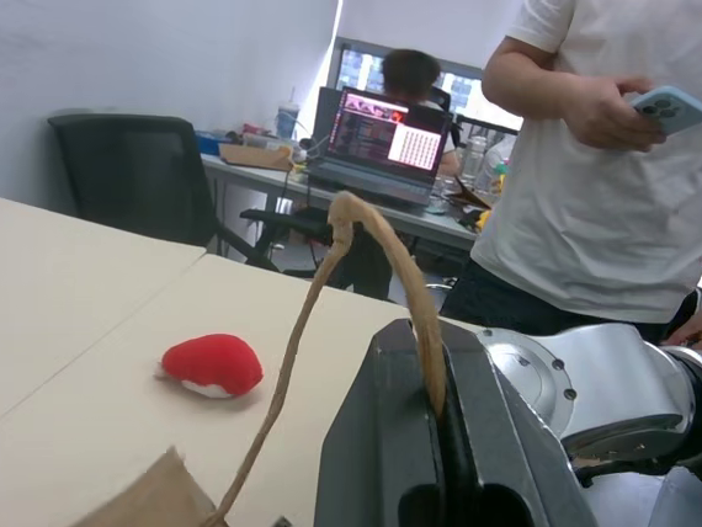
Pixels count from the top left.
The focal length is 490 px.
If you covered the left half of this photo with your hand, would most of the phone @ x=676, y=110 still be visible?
Yes.

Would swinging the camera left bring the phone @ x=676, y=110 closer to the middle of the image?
No.

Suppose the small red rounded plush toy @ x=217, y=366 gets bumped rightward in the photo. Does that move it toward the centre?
Yes.

